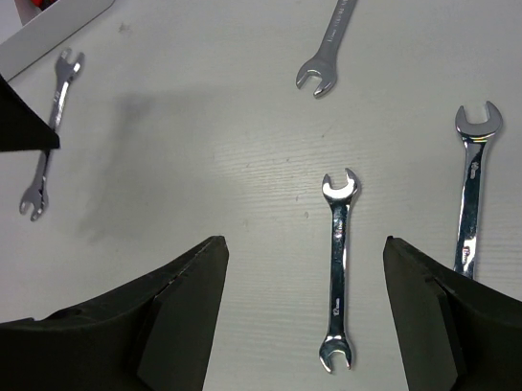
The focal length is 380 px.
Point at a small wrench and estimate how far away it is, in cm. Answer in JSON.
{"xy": [339, 198], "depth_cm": 29.2}
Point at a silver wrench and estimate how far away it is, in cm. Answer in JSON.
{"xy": [320, 65], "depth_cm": 32.5}
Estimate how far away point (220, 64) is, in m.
0.360
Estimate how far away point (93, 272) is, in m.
0.343
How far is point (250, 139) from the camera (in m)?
0.330
